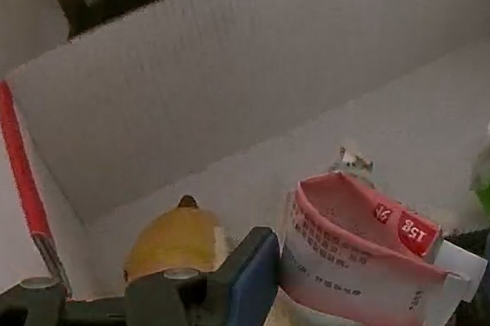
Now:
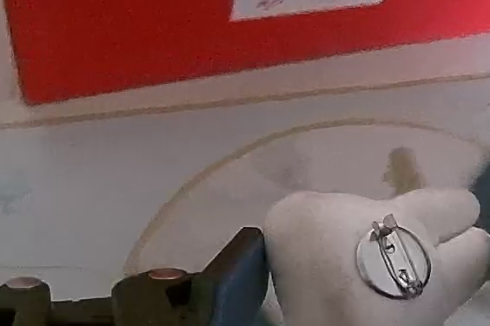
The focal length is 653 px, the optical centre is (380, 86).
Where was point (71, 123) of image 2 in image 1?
out of view
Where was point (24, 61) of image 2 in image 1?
out of view
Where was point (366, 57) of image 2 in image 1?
out of view
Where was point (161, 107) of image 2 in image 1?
out of view
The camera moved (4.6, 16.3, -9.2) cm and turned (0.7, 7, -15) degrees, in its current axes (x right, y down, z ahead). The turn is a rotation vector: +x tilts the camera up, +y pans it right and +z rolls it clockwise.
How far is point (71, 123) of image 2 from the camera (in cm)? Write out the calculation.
Same point in image 1: out of view, so can't triangulate
Estimated depth ~ 27.3 cm
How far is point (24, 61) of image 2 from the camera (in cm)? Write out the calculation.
Same point in image 1: out of view, so can't triangulate
Estimated depth ~ 25.0 cm
